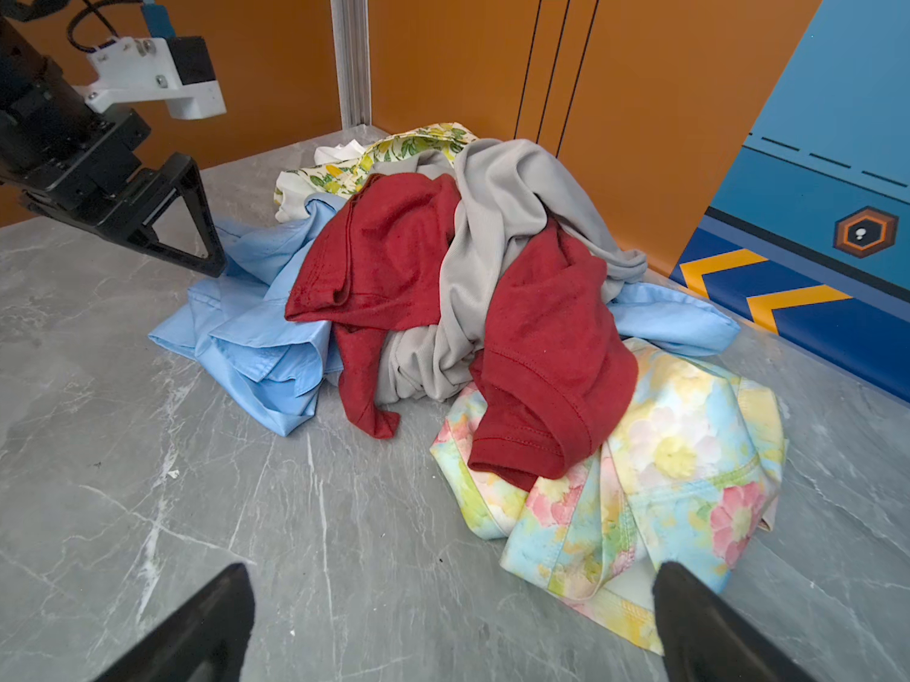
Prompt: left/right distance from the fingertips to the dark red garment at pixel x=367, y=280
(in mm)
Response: left: 60

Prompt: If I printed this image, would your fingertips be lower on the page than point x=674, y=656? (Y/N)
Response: N.

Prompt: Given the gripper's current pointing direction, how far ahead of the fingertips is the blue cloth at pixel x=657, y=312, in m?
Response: 0.24

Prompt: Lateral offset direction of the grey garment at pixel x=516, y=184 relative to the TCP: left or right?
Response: right

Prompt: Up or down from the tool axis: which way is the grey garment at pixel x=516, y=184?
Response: up

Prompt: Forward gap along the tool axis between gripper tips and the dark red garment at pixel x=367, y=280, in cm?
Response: 23

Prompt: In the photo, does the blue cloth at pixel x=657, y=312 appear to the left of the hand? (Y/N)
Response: N.

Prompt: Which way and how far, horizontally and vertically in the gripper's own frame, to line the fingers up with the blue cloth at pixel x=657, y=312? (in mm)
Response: right: 167 / down: 34

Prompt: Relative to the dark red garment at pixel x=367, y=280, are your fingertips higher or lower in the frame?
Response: Lower.

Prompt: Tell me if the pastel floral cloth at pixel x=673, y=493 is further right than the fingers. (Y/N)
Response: Y.

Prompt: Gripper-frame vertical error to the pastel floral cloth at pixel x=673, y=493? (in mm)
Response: down: 91

